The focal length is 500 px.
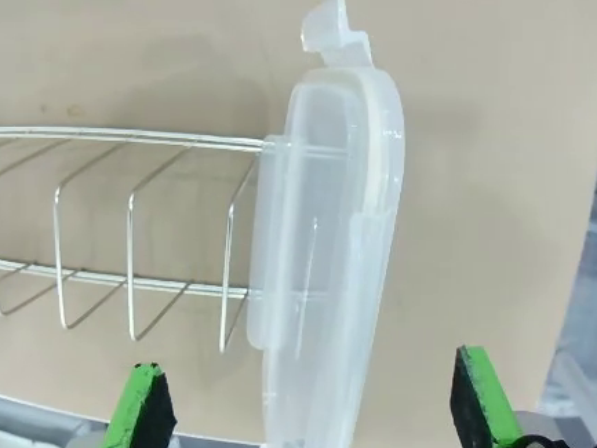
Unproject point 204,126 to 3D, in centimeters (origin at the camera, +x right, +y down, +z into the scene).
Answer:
(-5.2, -5.5, 27.3)

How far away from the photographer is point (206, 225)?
0.947ft

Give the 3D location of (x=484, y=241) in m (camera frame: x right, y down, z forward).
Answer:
(0.109, 0.010, 0.280)

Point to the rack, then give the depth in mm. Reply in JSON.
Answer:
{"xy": [69, 240], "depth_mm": 298}

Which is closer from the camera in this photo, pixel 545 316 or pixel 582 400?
pixel 545 316

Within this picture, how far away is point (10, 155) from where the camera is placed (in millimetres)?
284

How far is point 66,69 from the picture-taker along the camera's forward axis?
0.268m

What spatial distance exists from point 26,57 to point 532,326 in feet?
1.182

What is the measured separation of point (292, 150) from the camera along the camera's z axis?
263mm

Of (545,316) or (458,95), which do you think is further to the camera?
(545,316)

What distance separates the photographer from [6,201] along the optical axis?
294mm

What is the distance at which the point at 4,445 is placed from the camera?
52.62 inches

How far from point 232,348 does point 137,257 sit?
83 millimetres

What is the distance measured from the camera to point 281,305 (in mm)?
281

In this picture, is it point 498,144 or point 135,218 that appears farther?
point 135,218

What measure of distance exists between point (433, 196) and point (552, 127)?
81mm

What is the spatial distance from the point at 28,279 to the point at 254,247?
161mm

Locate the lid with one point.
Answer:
[324,268]

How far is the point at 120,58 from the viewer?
0.870ft
